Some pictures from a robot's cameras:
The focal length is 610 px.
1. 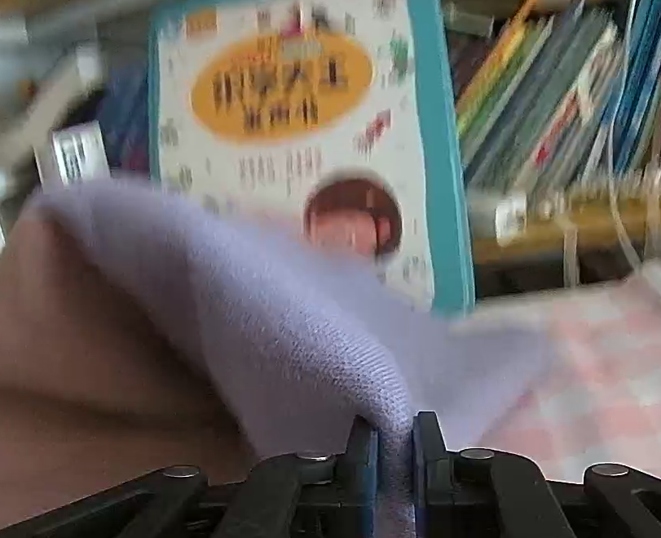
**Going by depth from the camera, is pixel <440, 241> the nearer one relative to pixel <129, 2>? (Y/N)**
Y

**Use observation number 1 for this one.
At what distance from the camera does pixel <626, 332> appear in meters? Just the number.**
0.345

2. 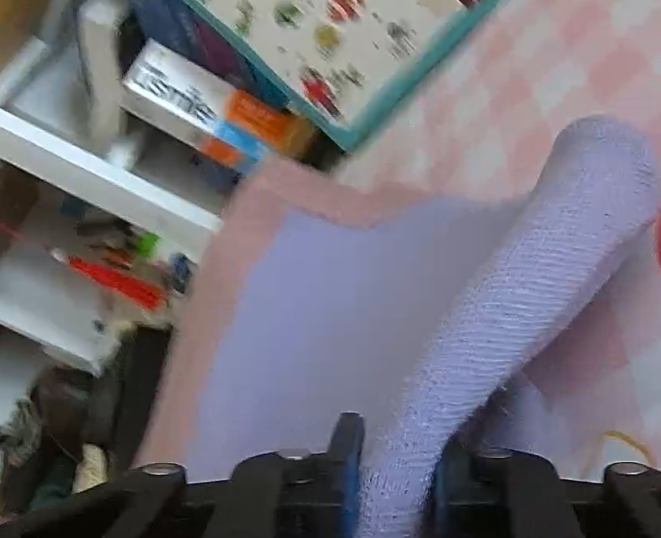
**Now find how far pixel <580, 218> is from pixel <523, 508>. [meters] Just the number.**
0.063

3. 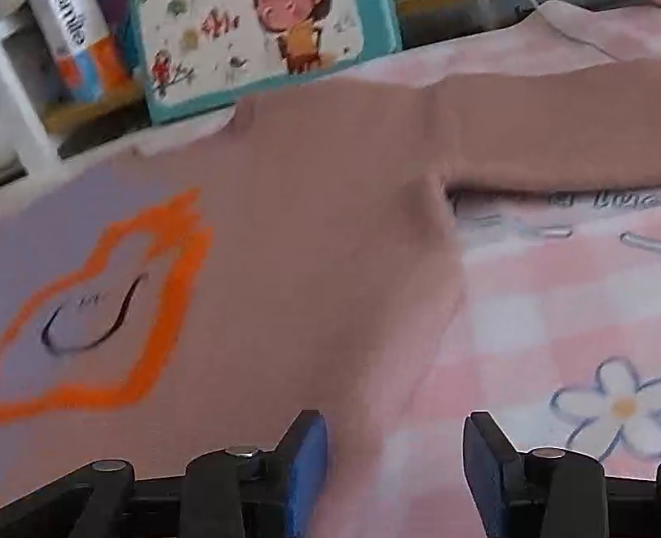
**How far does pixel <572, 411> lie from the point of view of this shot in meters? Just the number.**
0.175

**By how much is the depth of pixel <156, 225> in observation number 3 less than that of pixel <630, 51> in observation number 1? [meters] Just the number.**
0.102

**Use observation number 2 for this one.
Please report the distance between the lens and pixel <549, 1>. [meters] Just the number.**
0.282

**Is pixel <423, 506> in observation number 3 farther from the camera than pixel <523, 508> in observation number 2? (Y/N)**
Y

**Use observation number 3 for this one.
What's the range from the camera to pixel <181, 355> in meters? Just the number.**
0.253

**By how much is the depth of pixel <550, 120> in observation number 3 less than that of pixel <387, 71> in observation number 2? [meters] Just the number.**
0.101

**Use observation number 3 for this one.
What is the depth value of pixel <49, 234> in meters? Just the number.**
0.425

